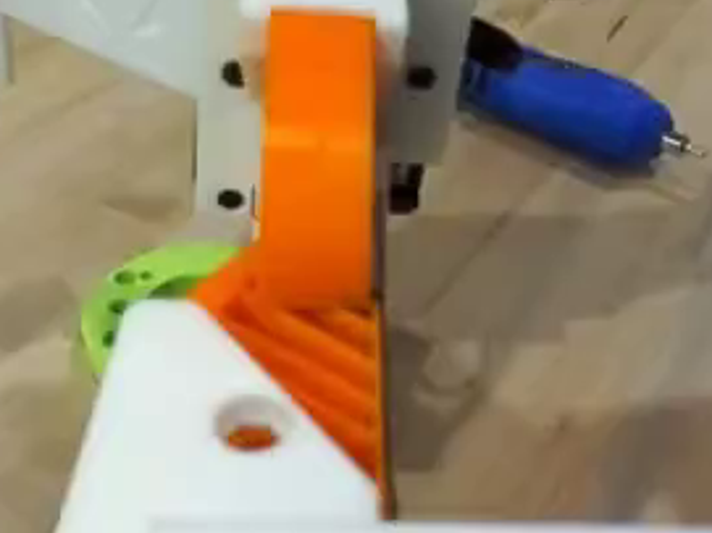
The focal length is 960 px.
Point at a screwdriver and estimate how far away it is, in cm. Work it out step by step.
Location: (566, 103)
Edges: (568, 150), (601, 72)
Span in pixels = sqrt((601 - 568)^2 + (150 - 72)^2) = 85 px
Real span ≈ 4.5 cm
Depth = focal length * real span / span in pixels = 960 * 4.5 / 85 = 50.8 cm
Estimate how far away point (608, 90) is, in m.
0.513
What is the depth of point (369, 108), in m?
0.160
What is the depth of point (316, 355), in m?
0.151
